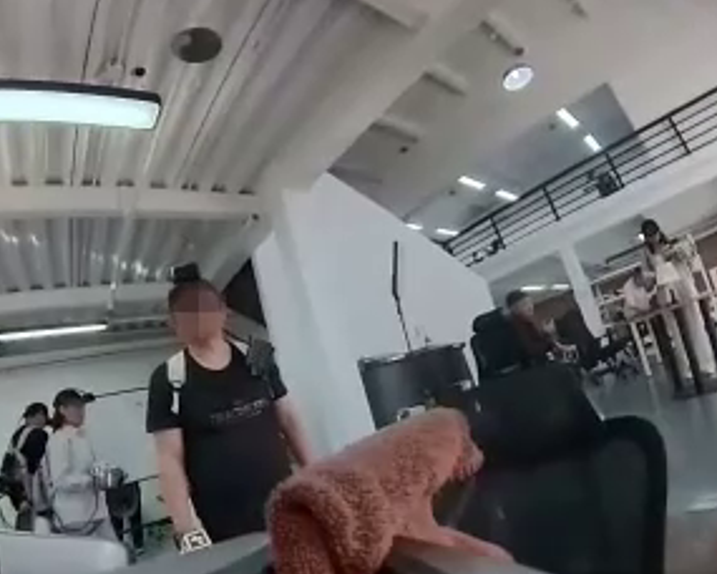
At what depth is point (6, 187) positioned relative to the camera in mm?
2086

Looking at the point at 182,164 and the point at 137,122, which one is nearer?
the point at 137,122

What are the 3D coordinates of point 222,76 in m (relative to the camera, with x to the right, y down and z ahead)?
(-0.772, -1.249, 2.074)

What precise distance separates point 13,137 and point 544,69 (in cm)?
795.6

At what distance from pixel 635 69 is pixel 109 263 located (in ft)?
27.122

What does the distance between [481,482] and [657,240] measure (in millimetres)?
3942

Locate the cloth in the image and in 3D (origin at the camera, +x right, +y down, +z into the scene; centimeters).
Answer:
[350,540], at (-0.1, 5.6, 7.3)

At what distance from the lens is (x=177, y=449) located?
3.792 ft

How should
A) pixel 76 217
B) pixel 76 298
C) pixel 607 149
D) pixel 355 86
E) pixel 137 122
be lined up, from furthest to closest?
pixel 607 149
pixel 76 298
pixel 76 217
pixel 355 86
pixel 137 122

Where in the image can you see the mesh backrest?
(567, 467)

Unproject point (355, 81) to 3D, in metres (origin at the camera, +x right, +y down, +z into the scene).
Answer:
(-0.008, -1.225, 2.196)

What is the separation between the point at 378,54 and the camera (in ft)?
6.714

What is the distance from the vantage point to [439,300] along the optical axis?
15.369ft

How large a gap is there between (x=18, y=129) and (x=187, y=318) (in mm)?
1868

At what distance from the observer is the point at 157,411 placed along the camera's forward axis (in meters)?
1.196

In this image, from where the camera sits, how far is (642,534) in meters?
0.478

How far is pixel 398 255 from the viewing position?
2867 millimetres

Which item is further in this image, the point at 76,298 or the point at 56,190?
the point at 76,298

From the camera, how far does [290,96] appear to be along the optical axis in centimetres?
238.5
